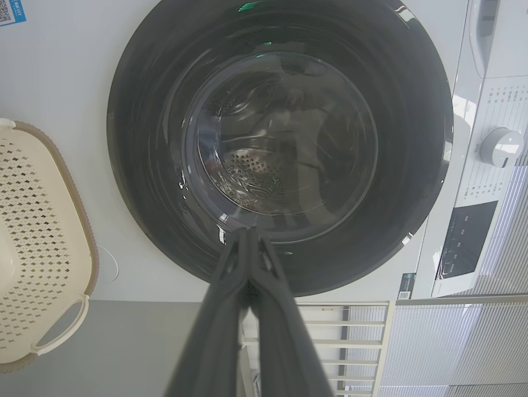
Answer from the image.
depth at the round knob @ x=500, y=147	36.7 centimeters
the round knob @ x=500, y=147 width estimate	5.1 centimeters
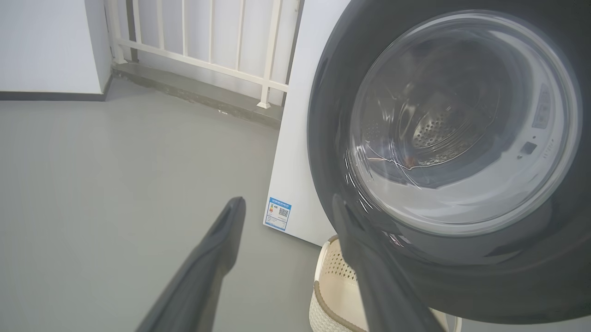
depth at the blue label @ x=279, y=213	63.8 centimeters
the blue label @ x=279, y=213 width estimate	6.6 centimeters
